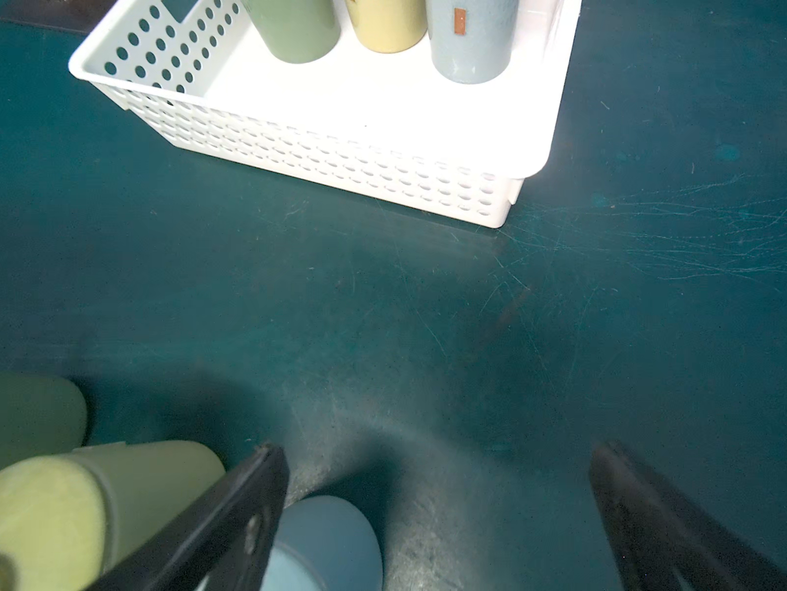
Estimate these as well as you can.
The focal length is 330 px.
how much do we translate the arm in the plane perpendicular to the gripper's axis to target the white perforated basket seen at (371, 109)
A rough figure will do. -> Left 6 centimeters, then up 8 centimeters.
how much further does the gripper need to advance to be level with the white perforated basket
A rough figure will do. -> About 29 centimeters.
